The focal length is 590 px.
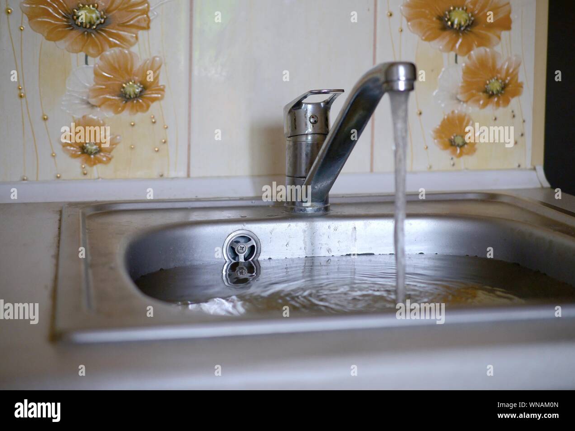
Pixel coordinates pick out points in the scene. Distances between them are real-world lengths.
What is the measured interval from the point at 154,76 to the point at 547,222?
683 millimetres

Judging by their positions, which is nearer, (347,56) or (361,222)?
(361,222)

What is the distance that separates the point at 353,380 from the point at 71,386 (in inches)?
7.2

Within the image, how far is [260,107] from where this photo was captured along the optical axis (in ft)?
3.51

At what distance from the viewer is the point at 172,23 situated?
1.02 meters

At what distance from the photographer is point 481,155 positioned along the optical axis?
1161 mm

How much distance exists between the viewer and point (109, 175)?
104cm

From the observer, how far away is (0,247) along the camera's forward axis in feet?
2.30

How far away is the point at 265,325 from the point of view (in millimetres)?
453

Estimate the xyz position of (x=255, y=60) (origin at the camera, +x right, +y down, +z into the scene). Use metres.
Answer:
(-0.06, -0.28, 1.06)

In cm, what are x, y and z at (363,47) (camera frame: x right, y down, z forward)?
(14, -31, 110)

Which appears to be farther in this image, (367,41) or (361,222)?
(367,41)

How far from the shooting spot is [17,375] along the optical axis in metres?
0.38

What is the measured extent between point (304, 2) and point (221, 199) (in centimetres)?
39

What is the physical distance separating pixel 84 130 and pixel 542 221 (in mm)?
755

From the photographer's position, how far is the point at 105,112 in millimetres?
1022

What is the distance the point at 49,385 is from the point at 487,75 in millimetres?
1011

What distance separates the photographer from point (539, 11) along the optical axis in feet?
3.74

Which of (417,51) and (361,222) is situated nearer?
(361,222)
